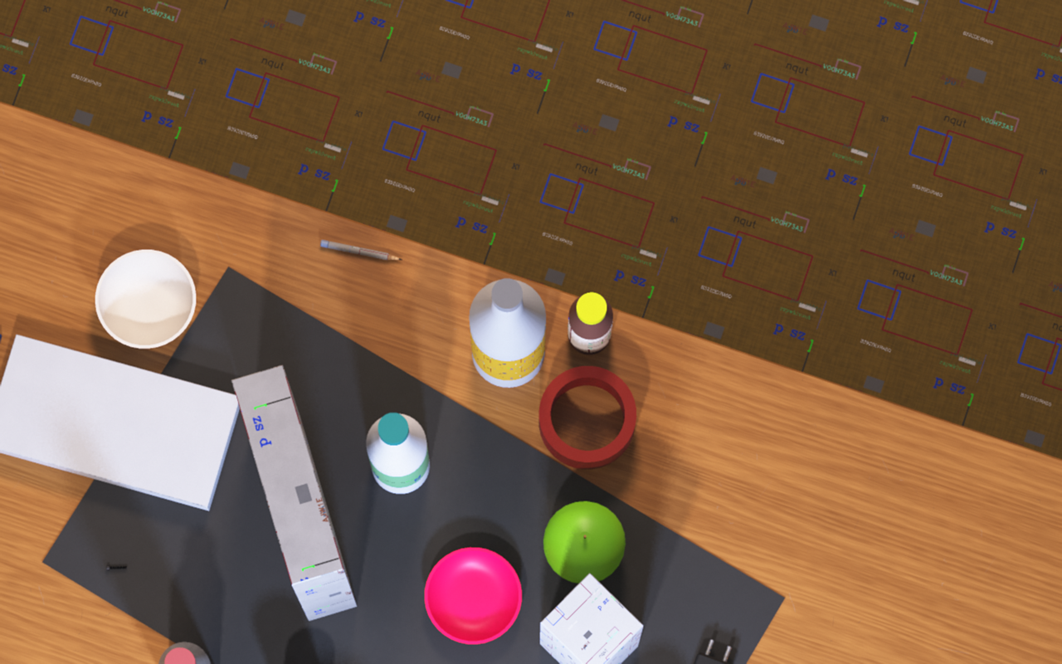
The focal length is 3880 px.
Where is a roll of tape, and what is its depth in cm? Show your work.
Pixel: (587, 379)
Endpoints: (587, 366), (587, 469)
Size in pixels = 469 - 366 = 103 px
True size ≈ 10.6 cm
Depth = focal length × true size / size in pixels = 3880 × 10.6 / 103 = 399.3 cm
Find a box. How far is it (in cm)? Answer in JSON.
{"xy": [590, 627], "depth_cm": 377.3}
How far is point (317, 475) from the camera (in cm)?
394.7
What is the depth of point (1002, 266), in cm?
492.8
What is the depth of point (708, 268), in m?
4.927
